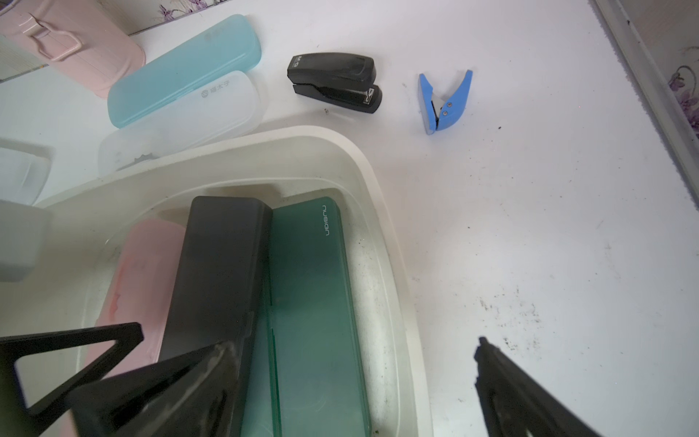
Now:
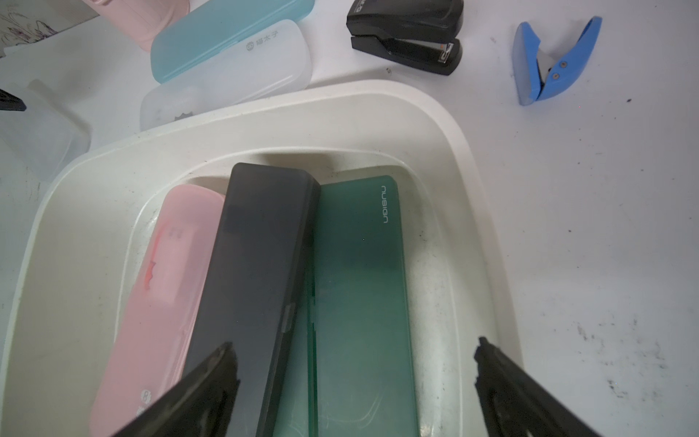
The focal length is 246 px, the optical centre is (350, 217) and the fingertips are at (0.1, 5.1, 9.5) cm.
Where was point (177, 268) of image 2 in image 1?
[142, 297]
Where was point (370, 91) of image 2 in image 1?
[301, 134]
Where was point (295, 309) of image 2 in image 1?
[254, 317]
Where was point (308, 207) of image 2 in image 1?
[261, 229]
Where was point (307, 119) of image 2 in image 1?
[255, 157]
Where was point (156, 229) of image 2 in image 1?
[119, 264]
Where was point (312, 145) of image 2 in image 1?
[262, 176]
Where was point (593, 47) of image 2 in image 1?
[468, 92]
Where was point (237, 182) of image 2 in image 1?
[196, 214]
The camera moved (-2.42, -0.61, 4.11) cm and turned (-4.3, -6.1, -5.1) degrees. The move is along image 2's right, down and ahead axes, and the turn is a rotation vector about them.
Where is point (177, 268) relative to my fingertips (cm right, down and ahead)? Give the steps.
In image 1: (142, 297)
Lens distortion: small, but non-square pixels can throw off triangulation
Depth by eye ≈ 21.6 cm
Right of the camera ≈ -15.3 cm
Down from the camera ≈ 4.2 cm
Offset = (right, down, depth) - fingertips = (-15.3, 4.2, 21.6) - (0.1, 5.1, 9.5) = (-15.4, -0.9, 12.1) cm
Would closing now pinch that exact spot? no
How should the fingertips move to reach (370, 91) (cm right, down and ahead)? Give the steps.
In image 1: (301, 134)
Lens distortion: small
Without the rotation = (301, 134) rotated by (4.3, 6.1, 5.1) degrees = (335, 111)
Shift in x = 335 - 370 = -35 px
Pixels from centre = 335 - 350 = -15 px
Depth = (focal length * move right - pixels from centre * move ahead) / shift = (246 * (-2.42) - (-15) * 4.11) / (-35) = (-595.32 - (-61.65)) / (-35) = -533.67 / (-35) = 15.2 cm
Right of the camera ≈ 1.2 cm
Down from the camera ≈ -7.3 cm
Offset = (right, down, depth) - fingertips = (1.2, -7.3, 15.2) - (0.1, 5.1, 9.5) = (1.1, -12.4, 5.7) cm
Would closing now pinch that exact spot? no
